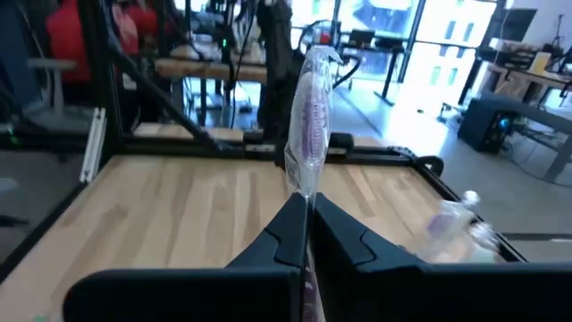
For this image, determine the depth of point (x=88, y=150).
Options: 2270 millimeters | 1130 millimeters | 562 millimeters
562 millimeters
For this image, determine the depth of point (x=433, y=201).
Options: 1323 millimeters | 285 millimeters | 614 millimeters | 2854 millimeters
614 millimeters
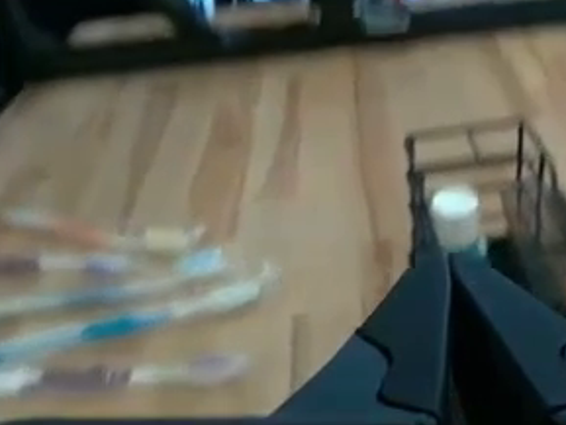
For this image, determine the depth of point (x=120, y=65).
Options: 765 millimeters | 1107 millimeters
765 millimeters
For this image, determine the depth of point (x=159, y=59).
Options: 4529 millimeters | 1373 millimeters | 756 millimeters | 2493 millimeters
756 millimeters
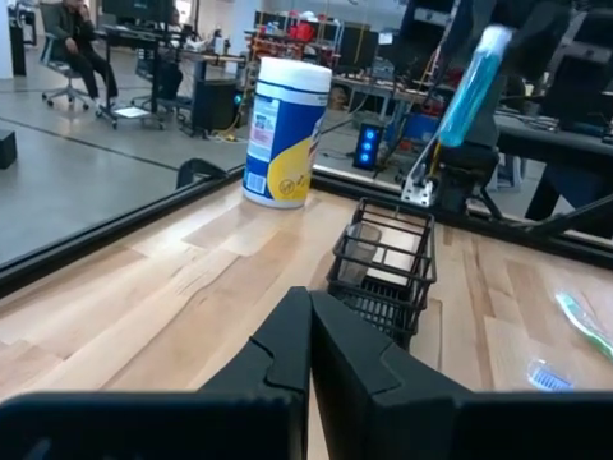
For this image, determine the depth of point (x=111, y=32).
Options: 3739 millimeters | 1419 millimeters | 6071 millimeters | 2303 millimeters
3739 millimeters
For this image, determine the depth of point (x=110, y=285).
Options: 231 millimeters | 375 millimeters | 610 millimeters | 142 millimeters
375 millimeters
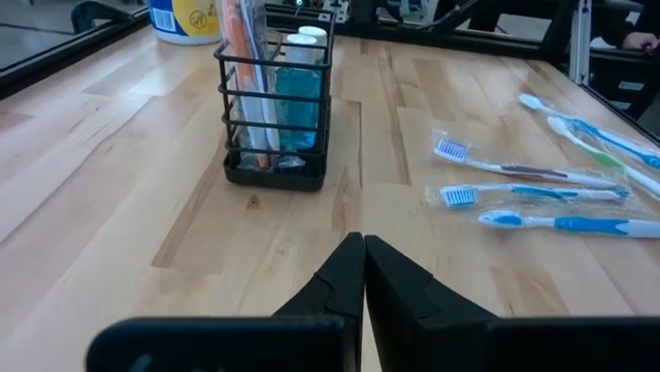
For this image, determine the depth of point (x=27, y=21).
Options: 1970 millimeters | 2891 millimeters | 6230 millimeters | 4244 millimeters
2891 millimeters
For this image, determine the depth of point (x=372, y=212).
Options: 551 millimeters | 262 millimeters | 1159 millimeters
262 millimeters
